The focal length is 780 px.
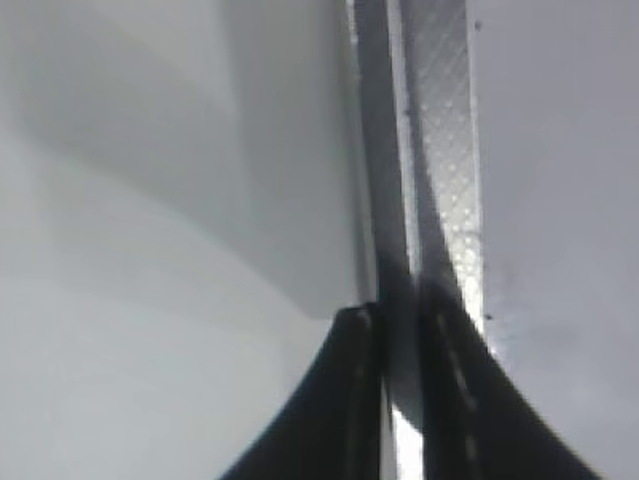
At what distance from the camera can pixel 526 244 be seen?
0.17 meters

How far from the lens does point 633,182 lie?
0.16 metres

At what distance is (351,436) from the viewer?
84 mm

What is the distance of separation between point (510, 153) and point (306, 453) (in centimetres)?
9.2

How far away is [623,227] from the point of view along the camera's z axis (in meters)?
0.17

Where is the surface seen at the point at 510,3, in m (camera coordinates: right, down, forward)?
(0.035, -0.044, 0.140)

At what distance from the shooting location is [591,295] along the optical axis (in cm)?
17.4

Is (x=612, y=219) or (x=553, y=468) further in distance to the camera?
(x=612, y=219)

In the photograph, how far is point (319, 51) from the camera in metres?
0.13

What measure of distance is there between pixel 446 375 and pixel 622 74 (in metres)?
0.09

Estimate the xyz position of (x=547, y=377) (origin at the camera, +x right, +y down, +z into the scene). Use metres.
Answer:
(0.053, 0.032, 0.182)

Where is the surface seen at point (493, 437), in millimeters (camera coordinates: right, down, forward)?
(18, 20, 83)

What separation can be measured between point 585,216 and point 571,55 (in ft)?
0.12

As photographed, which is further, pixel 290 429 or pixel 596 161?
pixel 596 161

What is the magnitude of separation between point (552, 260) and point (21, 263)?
0.11m

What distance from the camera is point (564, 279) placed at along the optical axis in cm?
17.2

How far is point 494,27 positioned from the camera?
5.58 inches

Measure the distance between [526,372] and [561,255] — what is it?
1.16 inches

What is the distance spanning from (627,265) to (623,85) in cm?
4.3

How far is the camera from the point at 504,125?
0.500 feet

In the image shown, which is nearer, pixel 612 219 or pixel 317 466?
pixel 317 466
